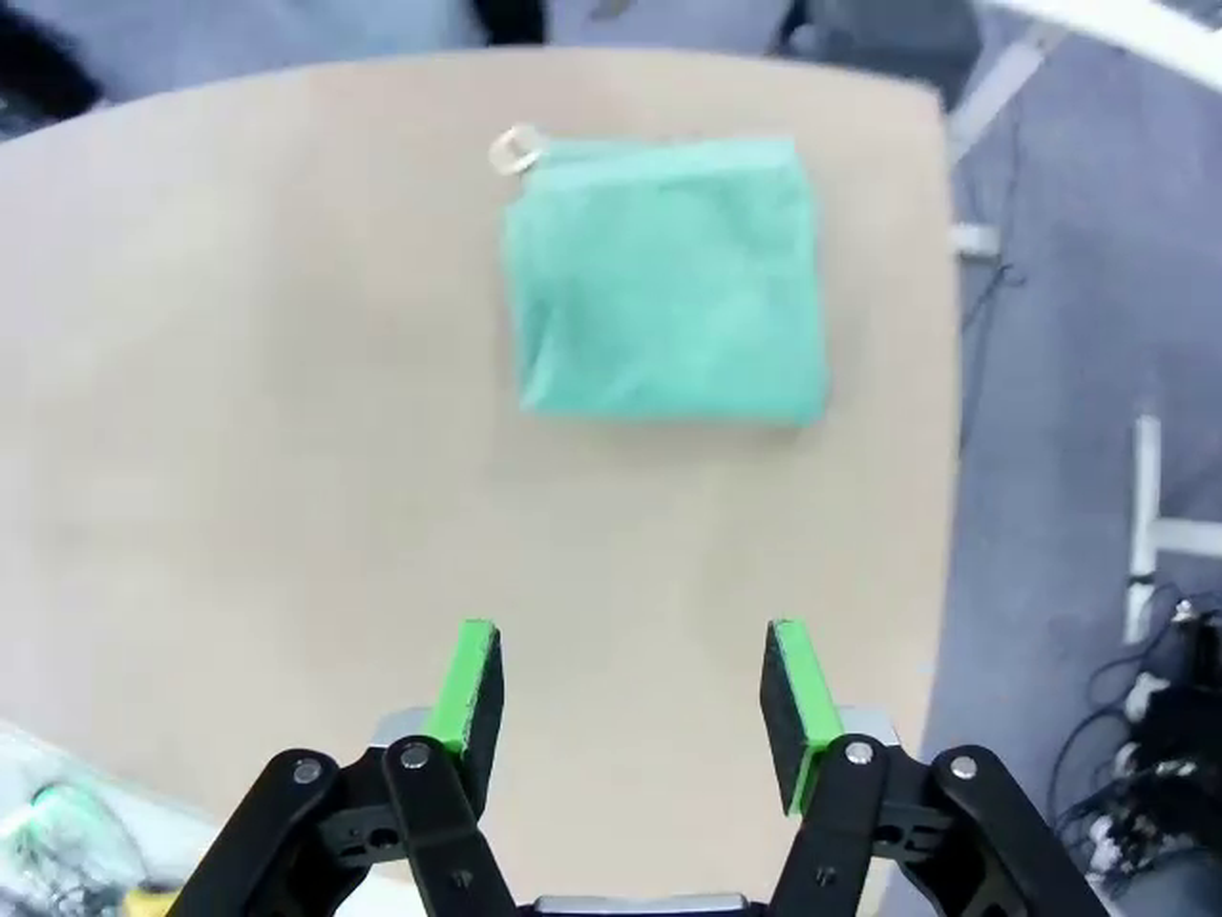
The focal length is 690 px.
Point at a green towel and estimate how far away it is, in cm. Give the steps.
Position in the image: (659, 262)
Opposite edges: (511, 284), (816, 281)
Size in pixels = √((816 - 511)² + (284 - 281)²) = 305 px
Actual size ≈ 18.0 cm
Depth = focal length · actual size / size in pixels = 690 · 18.0 / 305 = 40.7 cm
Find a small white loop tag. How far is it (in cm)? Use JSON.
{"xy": [516, 151], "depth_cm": 41.8}
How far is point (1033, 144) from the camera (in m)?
1.271
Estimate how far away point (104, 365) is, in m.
0.436
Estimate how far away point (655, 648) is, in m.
0.407
